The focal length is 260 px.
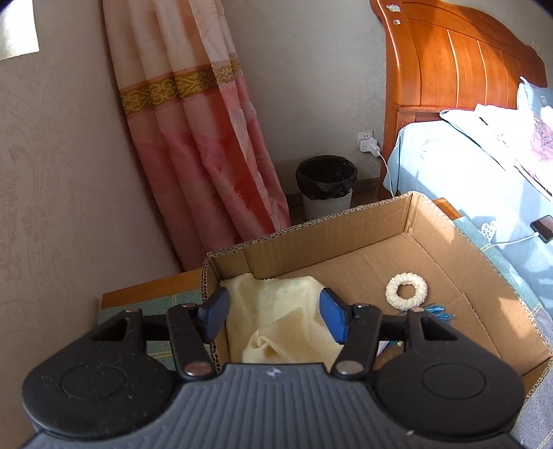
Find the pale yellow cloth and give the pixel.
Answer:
(283, 321)

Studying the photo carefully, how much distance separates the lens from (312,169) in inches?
42.91

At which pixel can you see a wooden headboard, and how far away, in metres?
(459, 65), 0.752 metres

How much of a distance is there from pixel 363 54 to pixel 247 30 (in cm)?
48.8

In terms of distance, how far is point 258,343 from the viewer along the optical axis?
18.5 cm

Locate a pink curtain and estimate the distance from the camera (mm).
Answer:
(193, 138), 570 mm

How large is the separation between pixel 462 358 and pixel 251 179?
26.19 inches

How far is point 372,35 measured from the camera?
786 millimetres

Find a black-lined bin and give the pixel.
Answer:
(326, 187)

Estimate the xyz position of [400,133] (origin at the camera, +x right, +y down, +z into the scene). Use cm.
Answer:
(51.6, -40.2, 90.2)

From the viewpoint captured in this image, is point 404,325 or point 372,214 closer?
point 404,325

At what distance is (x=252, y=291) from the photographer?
0.26 meters

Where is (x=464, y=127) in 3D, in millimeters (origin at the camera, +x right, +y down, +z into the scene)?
(770, -423, 765)

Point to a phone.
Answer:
(544, 228)

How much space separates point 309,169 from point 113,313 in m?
0.96

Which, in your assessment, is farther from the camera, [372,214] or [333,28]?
[333,28]

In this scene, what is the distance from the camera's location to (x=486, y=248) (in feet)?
0.90

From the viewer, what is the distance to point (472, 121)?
723 millimetres

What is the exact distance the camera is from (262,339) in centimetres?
18.4

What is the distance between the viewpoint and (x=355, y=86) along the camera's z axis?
37.24 inches

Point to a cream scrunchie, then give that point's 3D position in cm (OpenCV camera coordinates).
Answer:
[406,295], at (13.6, 6.5, 23.4)

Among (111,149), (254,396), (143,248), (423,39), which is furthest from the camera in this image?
(423,39)

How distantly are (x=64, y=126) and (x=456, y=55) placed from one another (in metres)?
1.39
